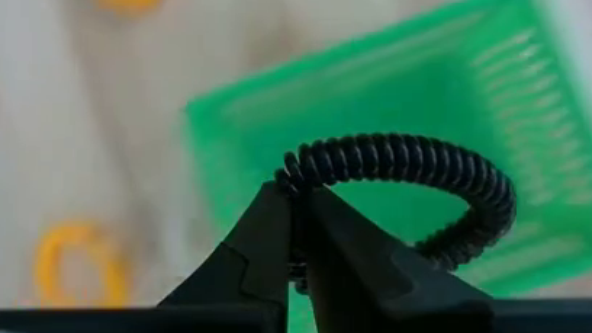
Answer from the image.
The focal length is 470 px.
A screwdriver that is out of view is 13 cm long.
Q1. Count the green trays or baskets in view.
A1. There is one green tray or basket.

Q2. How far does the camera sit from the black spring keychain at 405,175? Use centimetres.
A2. approximately 10.6 centimetres

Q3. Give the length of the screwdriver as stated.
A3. 13 cm

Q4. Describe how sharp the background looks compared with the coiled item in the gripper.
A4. The background is much blurrier than the coiled item.

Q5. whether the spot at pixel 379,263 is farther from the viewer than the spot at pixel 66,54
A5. nope

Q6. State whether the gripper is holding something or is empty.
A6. Holding something

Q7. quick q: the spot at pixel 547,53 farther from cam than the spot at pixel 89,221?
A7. nope

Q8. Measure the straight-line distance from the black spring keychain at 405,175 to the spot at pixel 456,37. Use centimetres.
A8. approximately 13.3 centimetres

